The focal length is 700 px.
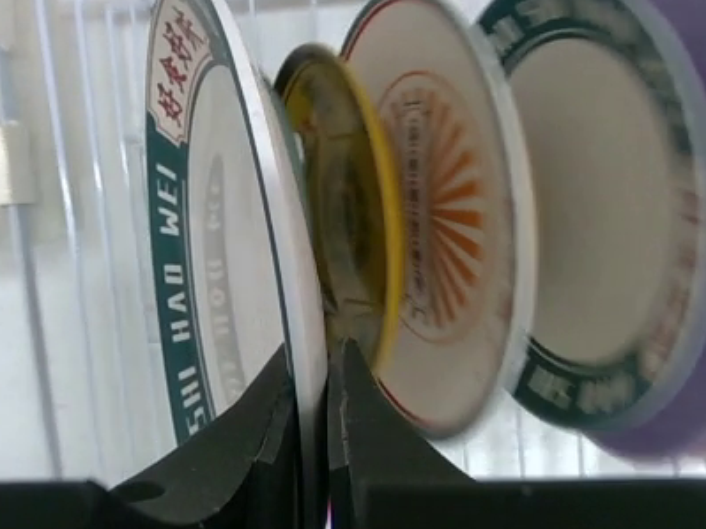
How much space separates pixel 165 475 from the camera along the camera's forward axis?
3.08 inches

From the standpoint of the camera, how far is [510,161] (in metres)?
0.22

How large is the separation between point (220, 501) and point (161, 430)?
0.34m

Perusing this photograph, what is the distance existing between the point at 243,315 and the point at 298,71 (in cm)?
13.2

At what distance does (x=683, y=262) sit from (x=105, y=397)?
302 millimetres

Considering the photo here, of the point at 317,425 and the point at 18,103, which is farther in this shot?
the point at 18,103

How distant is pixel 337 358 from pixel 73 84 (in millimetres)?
308

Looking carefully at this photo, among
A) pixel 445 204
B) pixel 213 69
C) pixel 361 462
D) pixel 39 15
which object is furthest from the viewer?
pixel 39 15

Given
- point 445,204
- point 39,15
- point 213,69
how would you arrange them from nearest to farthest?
1. point 213,69
2. point 445,204
3. point 39,15

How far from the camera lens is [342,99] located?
0.897ft

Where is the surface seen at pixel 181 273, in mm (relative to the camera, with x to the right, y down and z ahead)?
(-63, 3, 256)

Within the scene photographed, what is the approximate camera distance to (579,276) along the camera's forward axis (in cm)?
29.7

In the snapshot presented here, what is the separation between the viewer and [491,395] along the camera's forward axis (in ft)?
0.76

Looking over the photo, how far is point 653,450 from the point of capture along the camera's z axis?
0.808ft

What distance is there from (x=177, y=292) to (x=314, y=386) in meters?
0.16

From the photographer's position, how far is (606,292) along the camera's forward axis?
0.918ft

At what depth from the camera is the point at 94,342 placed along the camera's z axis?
0.39 m

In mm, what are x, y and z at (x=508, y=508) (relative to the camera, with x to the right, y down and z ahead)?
(7, 11, 33)

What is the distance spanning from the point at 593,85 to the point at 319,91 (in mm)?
111

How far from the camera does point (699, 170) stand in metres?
0.22

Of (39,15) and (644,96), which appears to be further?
(39,15)

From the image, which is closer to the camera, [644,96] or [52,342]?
[644,96]

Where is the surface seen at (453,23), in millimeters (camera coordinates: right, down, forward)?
(34, -82, 238)
